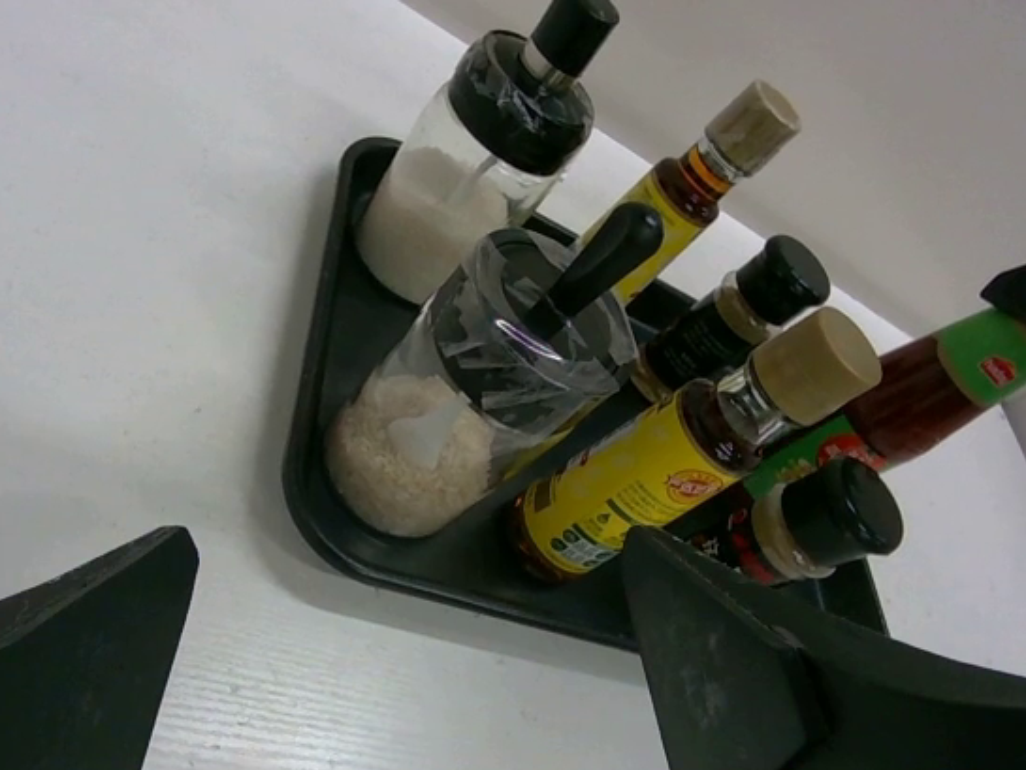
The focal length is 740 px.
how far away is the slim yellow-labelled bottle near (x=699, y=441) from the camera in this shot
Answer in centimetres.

It's roughly 24cm from the lens.

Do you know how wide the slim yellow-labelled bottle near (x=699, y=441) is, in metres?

Looks like 0.04m.

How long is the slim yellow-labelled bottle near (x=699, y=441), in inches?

Around 6in long.

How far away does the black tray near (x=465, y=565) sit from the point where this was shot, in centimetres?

Maybe 30cm.

